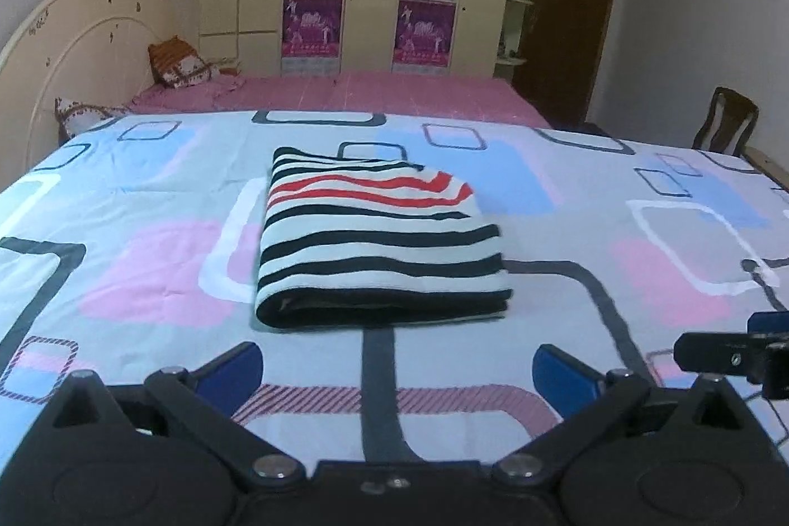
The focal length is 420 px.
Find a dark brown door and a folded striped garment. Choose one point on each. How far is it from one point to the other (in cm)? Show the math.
Dark brown door: pixel (575, 20), depth ≈ 277.1 cm
Folded striped garment: pixel (376, 238), depth ≈ 36.8 cm
Gap in the image plane ≈ 231.0 cm
Depth gap = 277.1 − 36.8 = 240.3 cm
Total distance = √(gap in the image plane² + depth gap²) = √(231.0² + 240.3²) = 333.3 cm
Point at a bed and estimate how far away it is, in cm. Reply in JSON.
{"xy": [661, 271], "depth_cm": 46.1}
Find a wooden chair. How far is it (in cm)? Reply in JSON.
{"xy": [726, 121], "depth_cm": 184.8}
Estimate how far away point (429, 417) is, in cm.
27.3
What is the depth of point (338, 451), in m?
0.24
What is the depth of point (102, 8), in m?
1.06
